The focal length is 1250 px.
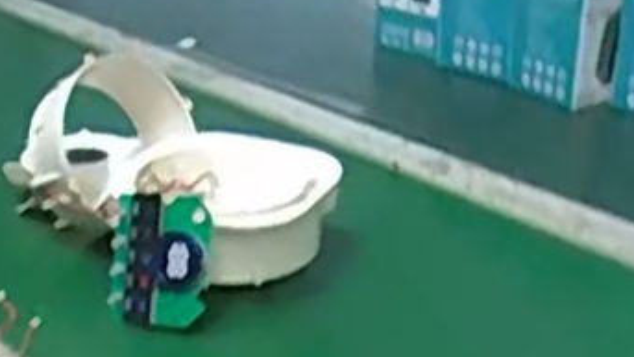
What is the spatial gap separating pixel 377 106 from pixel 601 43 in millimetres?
274

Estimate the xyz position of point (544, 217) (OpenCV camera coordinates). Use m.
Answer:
(0.169, 0.030, 0.968)

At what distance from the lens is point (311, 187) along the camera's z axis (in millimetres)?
843

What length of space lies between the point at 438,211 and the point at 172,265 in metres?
0.638

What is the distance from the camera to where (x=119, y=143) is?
3.191ft

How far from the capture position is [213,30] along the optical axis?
1815mm

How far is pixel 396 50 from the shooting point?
1320 mm

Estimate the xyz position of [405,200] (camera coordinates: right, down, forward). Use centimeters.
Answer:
(9.3, 2.4, 135.7)

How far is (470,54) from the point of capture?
1.243 metres

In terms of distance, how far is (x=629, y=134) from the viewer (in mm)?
1156

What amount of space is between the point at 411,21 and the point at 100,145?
0.445 metres

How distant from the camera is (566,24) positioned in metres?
1.151

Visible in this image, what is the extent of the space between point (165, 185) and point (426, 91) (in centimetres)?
56.6

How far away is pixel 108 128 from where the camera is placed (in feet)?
3.149

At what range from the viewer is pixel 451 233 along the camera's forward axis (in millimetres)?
1386

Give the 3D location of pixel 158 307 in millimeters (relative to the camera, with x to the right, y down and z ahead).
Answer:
(-100, 82, 785)

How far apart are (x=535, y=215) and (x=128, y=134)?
0.318m
